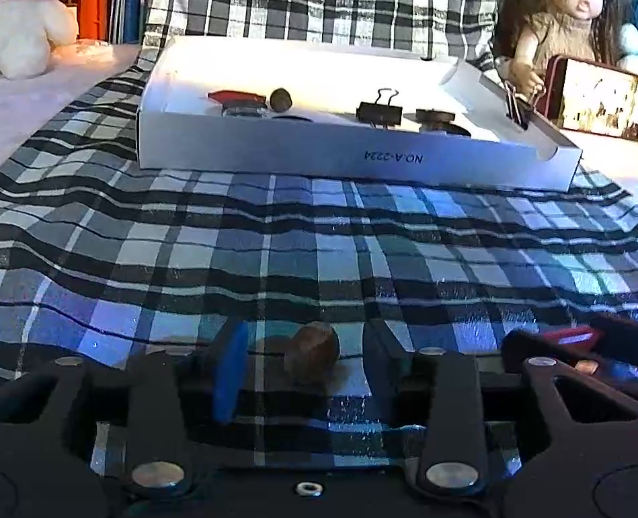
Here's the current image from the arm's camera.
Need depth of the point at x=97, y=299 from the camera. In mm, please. 186
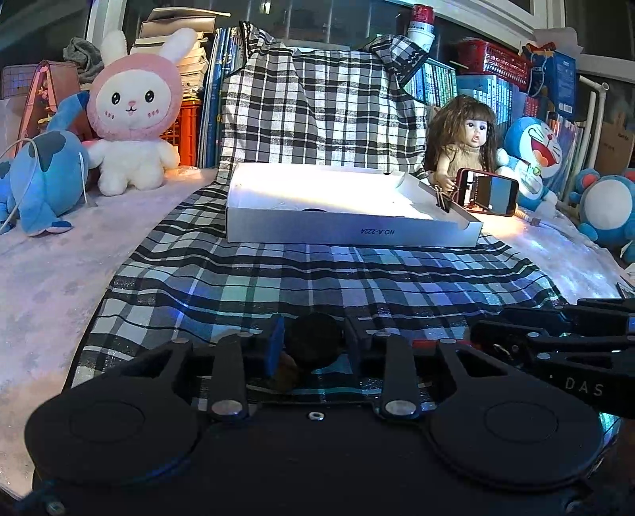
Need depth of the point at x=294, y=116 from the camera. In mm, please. 487
